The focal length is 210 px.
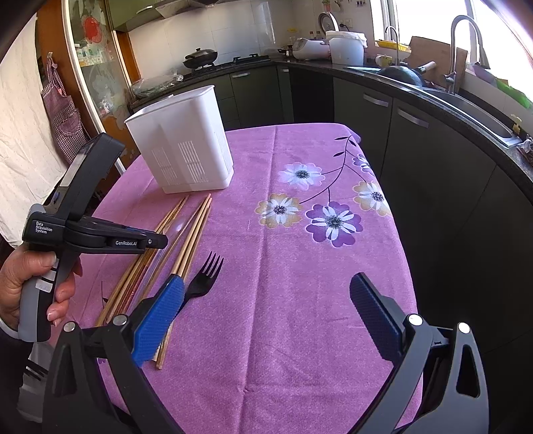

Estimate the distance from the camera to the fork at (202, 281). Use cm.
~21.9 cm.
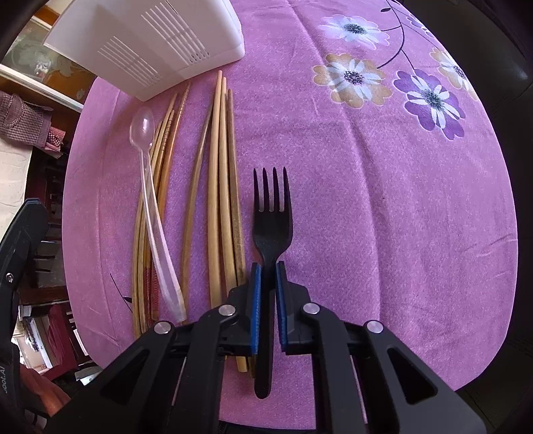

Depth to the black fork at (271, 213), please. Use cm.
~13.0 cm.
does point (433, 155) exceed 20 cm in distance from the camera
No.
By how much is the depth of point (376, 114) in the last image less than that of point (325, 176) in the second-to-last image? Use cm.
19.3 cm.
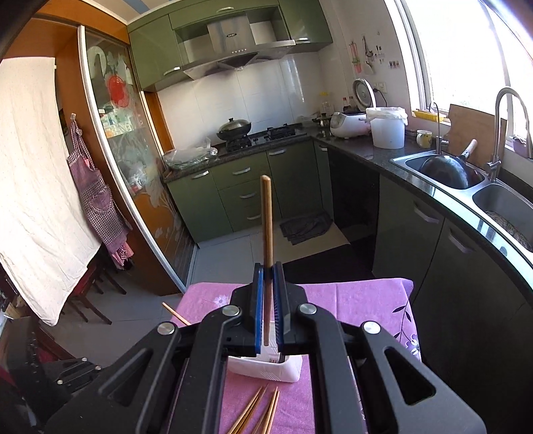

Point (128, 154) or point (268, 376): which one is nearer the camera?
Point (268, 376).
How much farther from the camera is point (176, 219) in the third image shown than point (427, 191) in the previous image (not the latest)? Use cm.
159.7 cm.
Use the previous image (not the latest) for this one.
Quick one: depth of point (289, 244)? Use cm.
~12.5 cm.
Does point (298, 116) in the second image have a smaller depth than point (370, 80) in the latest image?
Yes.
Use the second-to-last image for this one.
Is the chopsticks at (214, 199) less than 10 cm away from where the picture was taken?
No.
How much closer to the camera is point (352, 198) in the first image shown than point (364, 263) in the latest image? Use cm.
99.9 cm.
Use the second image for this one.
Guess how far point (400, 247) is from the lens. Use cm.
~11.1 cm.
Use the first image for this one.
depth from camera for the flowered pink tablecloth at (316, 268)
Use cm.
~21.1 cm.
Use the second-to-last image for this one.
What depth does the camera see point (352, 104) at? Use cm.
~12.6 cm.
